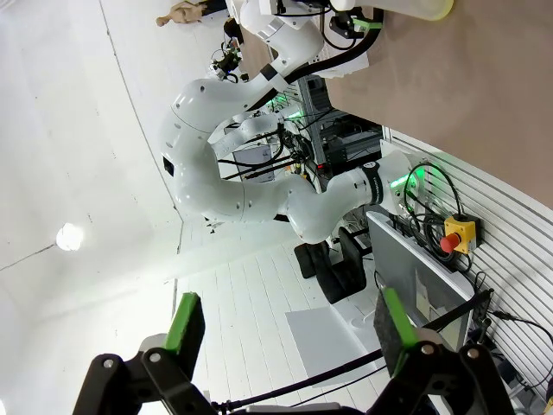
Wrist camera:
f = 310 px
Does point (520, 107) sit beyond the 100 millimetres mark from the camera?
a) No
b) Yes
b) Yes
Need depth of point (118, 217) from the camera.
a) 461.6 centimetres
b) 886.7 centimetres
a) 461.6 centimetres
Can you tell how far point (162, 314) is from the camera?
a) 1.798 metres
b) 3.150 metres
b) 3.150 metres
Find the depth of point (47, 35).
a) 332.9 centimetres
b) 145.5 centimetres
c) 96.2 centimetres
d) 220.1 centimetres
a) 332.9 centimetres
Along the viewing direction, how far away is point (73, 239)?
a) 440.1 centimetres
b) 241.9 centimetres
a) 440.1 centimetres
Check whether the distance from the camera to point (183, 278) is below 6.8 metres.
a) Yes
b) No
a) Yes
